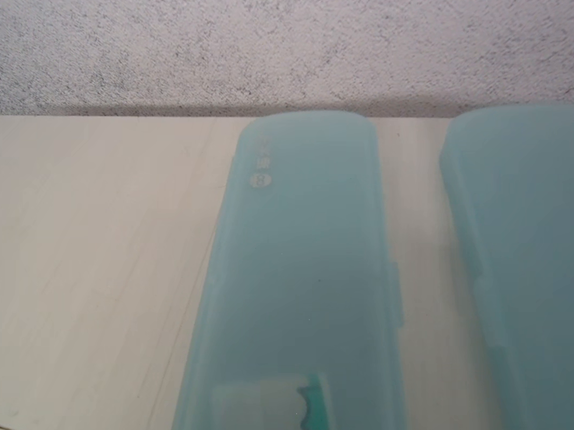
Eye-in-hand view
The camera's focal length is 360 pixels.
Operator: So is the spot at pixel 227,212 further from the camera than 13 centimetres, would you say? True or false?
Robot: true
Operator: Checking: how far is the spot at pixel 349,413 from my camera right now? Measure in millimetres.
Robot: 119 millimetres
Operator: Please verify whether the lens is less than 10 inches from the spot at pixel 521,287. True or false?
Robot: true
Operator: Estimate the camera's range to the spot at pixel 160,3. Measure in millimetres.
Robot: 314 millimetres
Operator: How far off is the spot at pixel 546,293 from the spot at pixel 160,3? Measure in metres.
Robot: 0.332 metres
